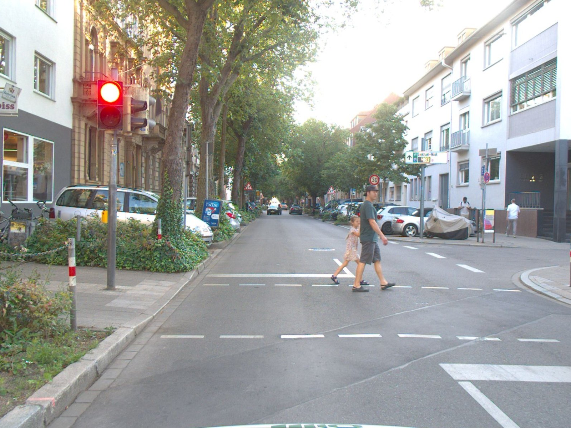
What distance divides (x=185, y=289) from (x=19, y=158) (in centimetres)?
1206

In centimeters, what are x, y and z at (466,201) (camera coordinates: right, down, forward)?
(933, -62, 2969)

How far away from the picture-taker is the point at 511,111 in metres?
28.9

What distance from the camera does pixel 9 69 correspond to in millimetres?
18048

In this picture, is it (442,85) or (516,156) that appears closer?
(516,156)

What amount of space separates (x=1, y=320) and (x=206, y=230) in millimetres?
10809

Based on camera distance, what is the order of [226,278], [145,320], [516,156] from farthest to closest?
[516,156] → [226,278] → [145,320]

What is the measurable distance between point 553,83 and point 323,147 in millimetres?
43369

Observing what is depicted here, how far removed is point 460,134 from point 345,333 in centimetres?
3038

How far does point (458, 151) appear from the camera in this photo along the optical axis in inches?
1423

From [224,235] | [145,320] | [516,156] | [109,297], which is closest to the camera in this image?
[145,320]

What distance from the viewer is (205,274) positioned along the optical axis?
12.0 metres

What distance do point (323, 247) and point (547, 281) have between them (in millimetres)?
8330

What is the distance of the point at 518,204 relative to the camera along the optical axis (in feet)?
86.0

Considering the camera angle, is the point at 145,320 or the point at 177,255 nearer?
the point at 145,320

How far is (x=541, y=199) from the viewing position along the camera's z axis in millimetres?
29054

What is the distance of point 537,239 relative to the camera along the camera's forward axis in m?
24.0

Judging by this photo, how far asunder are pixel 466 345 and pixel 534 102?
75.9 ft

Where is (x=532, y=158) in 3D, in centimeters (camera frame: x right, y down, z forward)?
(1247, -267, 2901)

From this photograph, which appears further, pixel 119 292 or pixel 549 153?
pixel 549 153

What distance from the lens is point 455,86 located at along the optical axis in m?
35.8

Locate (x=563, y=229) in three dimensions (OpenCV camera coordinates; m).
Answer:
(11.42, 0.62, 23.68)

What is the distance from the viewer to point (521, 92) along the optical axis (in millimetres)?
27940
